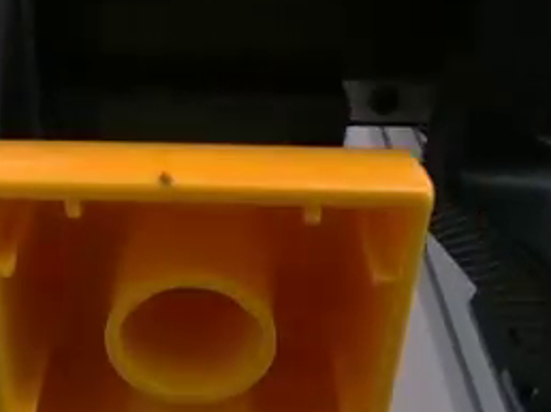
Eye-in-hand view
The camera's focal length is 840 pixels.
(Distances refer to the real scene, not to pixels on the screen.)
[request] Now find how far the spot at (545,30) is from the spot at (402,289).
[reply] roughly 1.9 in
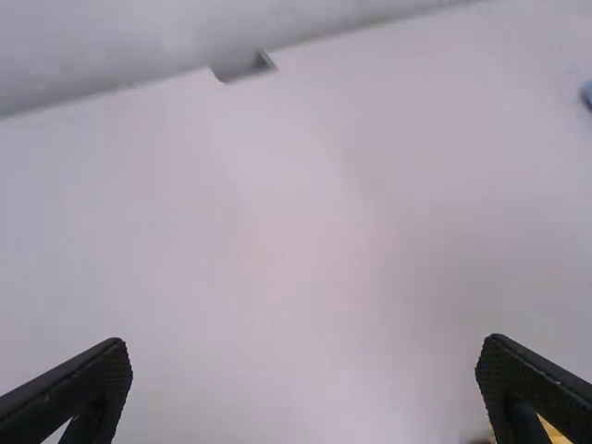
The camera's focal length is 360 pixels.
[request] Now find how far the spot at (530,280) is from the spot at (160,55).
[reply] roughly 16.1 in
